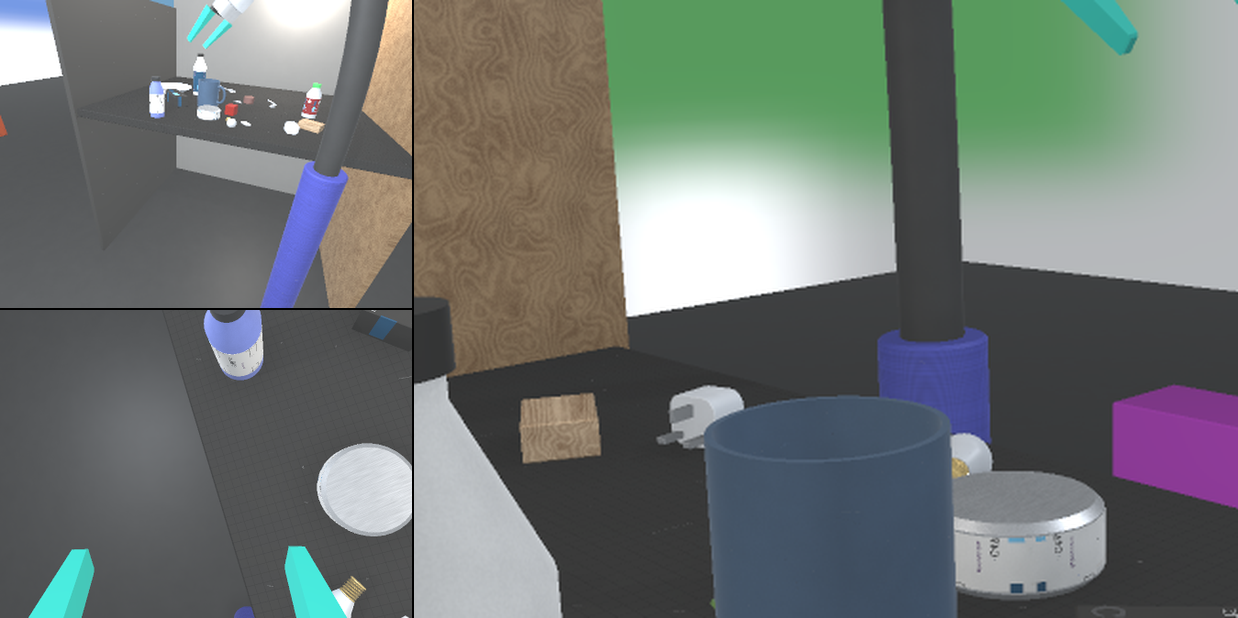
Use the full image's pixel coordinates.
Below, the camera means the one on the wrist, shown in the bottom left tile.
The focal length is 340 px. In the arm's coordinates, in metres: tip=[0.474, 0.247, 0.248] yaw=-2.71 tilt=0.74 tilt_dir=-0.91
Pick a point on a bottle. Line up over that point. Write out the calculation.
Bottle: pixel (234, 328)
Spot straight below the gripper: (242, 507)
Error right in the image: about 0.007 m, after correcting for the viewing angle (in raw pixels, the point is left of the landing spot)
Error up in the image: about 0.149 m
Image right, in the arm's axes = (cos(yaw), sin(yaw)) = (cos(-2.71), sin(-2.71)) = (-0.908, -0.418)
Image up, in the arm's axes = (-sin(yaw), cos(yaw)) = (0.418, -0.908)
Move = error right * image right + error up * image up = 0.007 * (-0.908, -0.418) + 0.149 * (0.418, -0.908) = (0.056, -0.138) m
New position = tip + move = (0.474, 0.247) + (0.056, -0.138) = (0.530, 0.109) m
Length of the move = sqrt(0.056^2 + (-0.138)^2) = 0.149 m
Lined up before moving (within 0.02 m)? 0.149 >= 0.02, so no
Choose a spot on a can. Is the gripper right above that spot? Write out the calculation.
Can: pixel (369, 489)
Spot straight below the gripper: (242, 507)
Error right in the image: about 0.118 m
Error up in the image: about 0.018 m
Image right, in the arm's axes = (cos(yaw), sin(yaw)) = (cos(-2.71), sin(-2.71)) = (-0.908, -0.418)
Image up, in the arm's axes = (-sin(yaw), cos(yaw)) = (0.418, -0.908)
Move = error right * image right + error up * image up = 0.118 * (-0.908, -0.418) + 0.018 * (0.418, -0.908) = (-0.100, -0.066) m
New position = tip + move = (0.474, 0.247) + (-0.100, -0.066) = (0.374, 0.181) m
Length of the move = sqrt((-0.100)^2 + (-0.066)^2) = 0.120 m
Lined up (within 0.02 m)? 0.120 >= 0.02, so no
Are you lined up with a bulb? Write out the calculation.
Bulb: pixel (348, 595)
Spot straight below the gripper: (242, 507)
Error right in the image: about 0.098 m
Error up in the image: about -0.078 m
Image right, in the arm's axes = (cos(yaw), sin(yaw)) = (cos(-2.71), sin(-2.71)) = (-0.908, -0.418)
Image up, in the arm's axes = (-sin(yaw), cos(yaw)) = (0.418, -0.908)
Move = error right * image right + error up * image up = 0.098 * (-0.908, -0.418) + (-0.078) * (0.418, -0.908) = (-0.122, 0.030) m
New position = tip + move = (0.474, 0.247) + (-0.122, 0.030) = (0.352, 0.277) m
Length of the move = sqrt((-0.122)^2 + 0.030^2) = 0.126 m
Lined up (within 0.02 m)? 0.126 >= 0.02, so no
